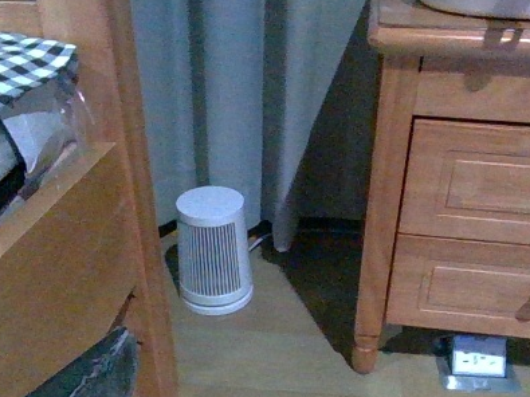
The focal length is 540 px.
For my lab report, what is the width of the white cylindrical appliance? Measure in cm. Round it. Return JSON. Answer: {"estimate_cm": 12}
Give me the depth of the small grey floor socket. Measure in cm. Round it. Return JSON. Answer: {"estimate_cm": 81}
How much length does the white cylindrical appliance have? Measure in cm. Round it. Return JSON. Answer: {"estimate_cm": 22}
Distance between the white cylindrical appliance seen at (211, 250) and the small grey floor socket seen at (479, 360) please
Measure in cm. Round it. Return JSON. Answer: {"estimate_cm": 45}
